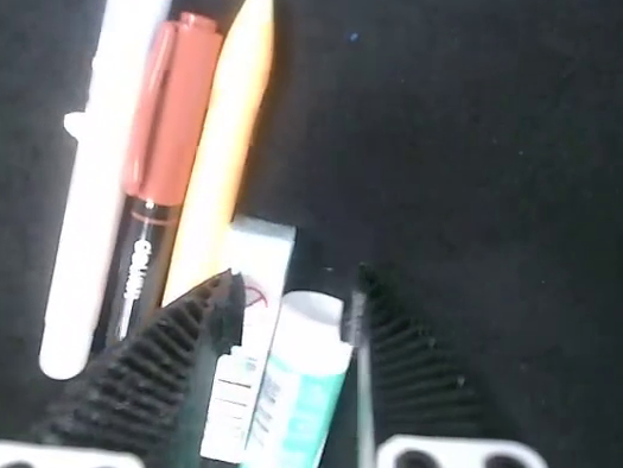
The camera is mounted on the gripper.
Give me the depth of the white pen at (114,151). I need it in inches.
4.6 in
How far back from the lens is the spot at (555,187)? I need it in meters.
0.127 m
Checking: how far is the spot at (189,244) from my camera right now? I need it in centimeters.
12.5 cm
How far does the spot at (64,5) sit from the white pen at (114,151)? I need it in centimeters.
3.2 cm
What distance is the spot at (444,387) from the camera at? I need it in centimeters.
9.6 cm
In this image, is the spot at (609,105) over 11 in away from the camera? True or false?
false
